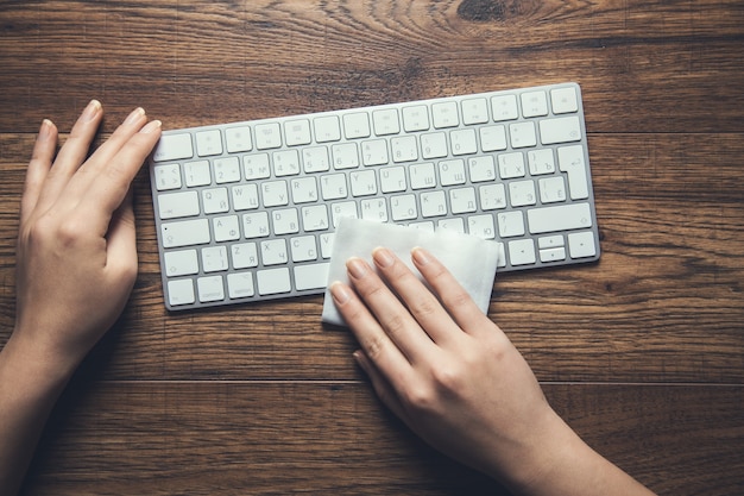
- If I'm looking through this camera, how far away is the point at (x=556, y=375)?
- About 761 millimeters
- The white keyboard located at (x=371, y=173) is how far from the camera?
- About 751 millimeters
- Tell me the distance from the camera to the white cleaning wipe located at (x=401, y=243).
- About 746 millimeters
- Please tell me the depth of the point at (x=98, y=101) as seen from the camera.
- About 767 millimeters
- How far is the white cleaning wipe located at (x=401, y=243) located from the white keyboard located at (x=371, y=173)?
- About 49 millimeters
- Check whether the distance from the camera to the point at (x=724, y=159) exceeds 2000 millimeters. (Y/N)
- N
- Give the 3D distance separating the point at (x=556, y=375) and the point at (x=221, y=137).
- About 267 millimeters
